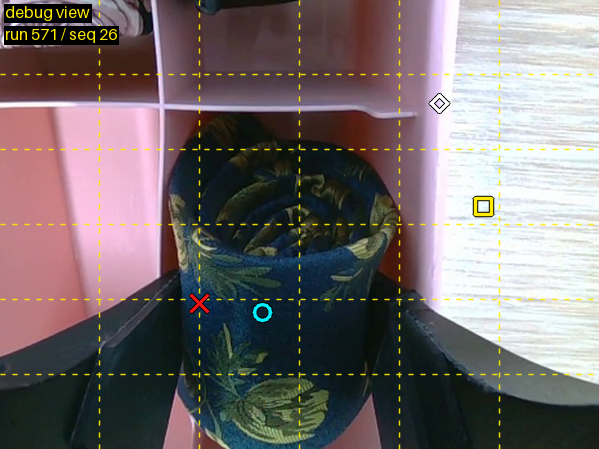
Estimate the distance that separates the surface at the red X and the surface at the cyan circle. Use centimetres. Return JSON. {"estimate_cm": 1.6}
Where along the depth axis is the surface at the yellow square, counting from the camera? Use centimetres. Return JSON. {"estimate_cm": 20.5}
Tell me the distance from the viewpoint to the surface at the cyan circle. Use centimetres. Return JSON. {"estimate_cm": 11.0}
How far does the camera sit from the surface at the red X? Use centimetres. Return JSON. {"estimate_cm": 11.6}
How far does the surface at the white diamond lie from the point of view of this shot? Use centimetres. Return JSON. {"estimate_cm": 10.6}
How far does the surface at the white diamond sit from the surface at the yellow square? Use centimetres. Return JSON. {"estimate_cm": 11.0}
